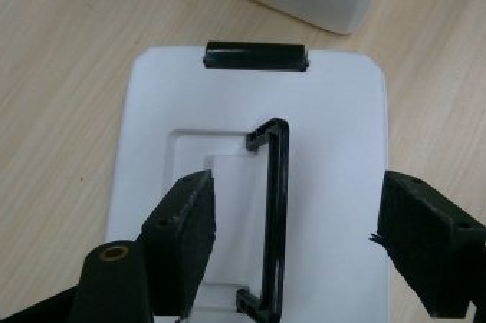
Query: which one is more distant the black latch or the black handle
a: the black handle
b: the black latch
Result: b
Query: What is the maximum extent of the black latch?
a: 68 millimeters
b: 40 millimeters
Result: a
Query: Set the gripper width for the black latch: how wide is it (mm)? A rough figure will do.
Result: 19 millimeters
